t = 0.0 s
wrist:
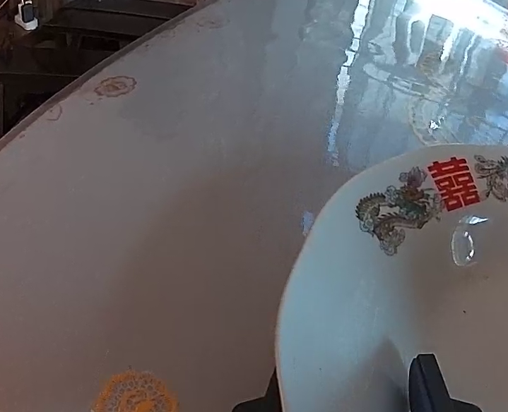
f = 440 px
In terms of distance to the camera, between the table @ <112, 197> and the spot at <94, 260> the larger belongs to the table @ <112, 197>.
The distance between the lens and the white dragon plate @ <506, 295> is 0.15 m.
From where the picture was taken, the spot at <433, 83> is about 0.29 m away.
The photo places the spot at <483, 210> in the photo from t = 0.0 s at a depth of 0.16 m.
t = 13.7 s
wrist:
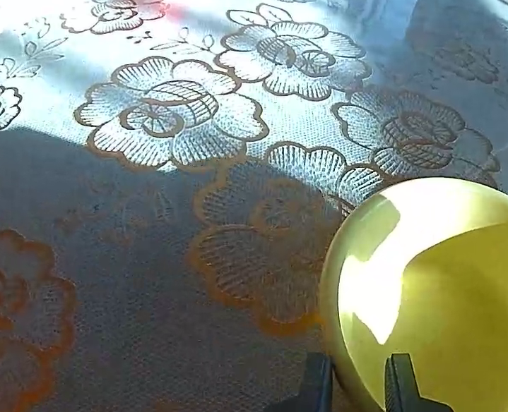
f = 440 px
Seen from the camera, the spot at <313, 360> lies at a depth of 0.11 m.
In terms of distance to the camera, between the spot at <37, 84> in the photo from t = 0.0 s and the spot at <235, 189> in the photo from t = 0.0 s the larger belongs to the spot at <37, 84> in the photo from t = 0.0 s.
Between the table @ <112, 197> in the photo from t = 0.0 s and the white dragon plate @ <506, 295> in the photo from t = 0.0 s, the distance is 0.17 m.
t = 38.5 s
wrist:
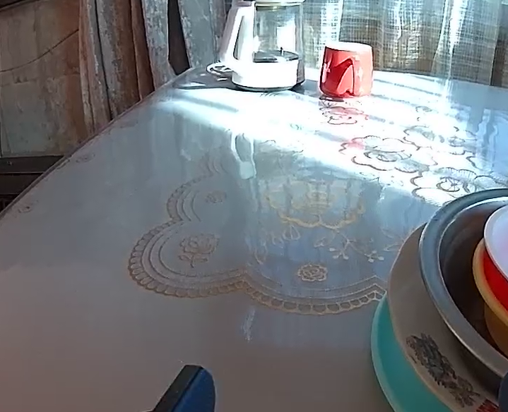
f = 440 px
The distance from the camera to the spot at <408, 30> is 1.07 m.
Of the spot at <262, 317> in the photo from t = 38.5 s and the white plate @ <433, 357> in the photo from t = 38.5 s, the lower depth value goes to the white plate @ <433, 357> in the photo from t = 38.5 s.
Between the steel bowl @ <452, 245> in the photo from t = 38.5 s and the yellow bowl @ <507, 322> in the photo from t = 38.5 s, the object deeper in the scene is the steel bowl.
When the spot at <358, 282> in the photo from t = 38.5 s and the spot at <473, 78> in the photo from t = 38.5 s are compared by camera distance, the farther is the spot at <473, 78> in the photo from t = 38.5 s.
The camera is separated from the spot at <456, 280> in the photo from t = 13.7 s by 0.17 m.
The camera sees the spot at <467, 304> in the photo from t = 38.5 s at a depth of 0.19 m.
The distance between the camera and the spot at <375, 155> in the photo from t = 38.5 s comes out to 0.50 m.
